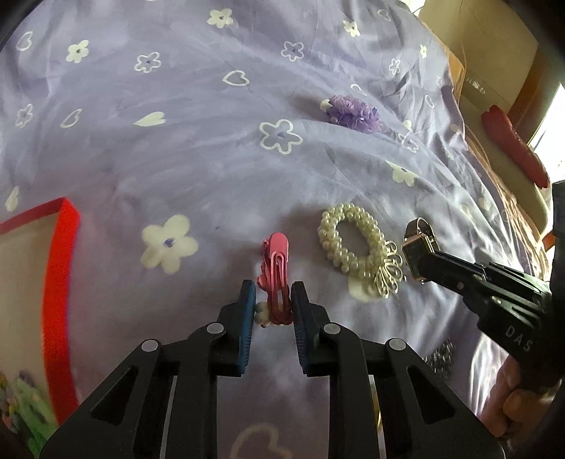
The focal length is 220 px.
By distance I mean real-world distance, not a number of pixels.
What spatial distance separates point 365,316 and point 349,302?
0.017 metres

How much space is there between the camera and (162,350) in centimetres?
6.7

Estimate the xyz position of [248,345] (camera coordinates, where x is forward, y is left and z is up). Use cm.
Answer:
(8.2, 1.0, -4.7)

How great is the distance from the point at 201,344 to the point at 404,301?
0.153m

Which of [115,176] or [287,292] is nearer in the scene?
[287,292]

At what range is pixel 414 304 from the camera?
0.473 feet

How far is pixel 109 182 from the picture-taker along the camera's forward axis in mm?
152

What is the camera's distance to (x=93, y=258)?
0.406ft

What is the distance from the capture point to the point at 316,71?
1.023 feet

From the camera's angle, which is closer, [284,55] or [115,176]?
[115,176]

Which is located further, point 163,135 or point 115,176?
point 163,135

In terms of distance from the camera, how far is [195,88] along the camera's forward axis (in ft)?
0.756

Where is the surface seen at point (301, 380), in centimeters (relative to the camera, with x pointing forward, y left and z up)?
(10.9, -1.7, -8.9)

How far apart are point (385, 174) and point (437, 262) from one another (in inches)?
4.76

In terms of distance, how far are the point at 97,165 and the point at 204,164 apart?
4.61 inches

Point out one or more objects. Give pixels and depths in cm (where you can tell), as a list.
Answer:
- pink hair clip [277, 272]: 12.8 cm
- pearl bracelet [349, 244]
- red box [61, 268]

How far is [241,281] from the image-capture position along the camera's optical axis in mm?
136

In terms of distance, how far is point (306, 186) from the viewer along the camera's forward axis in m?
0.182
